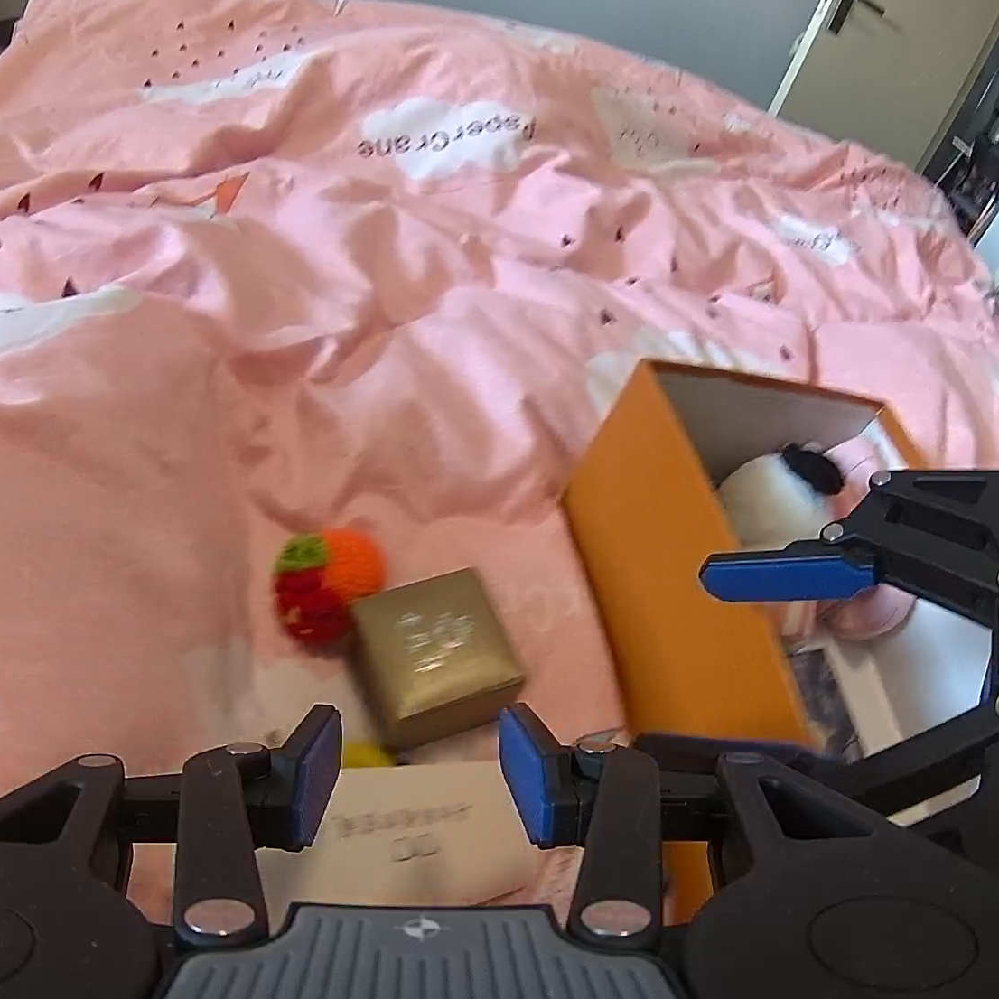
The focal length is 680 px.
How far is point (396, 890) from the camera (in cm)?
20.4
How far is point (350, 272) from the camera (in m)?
0.374
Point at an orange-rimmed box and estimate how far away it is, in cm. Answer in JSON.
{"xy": [700, 664], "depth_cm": 25.5}
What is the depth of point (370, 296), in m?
0.367
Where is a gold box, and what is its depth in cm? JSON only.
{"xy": [440, 664], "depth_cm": 26.0}
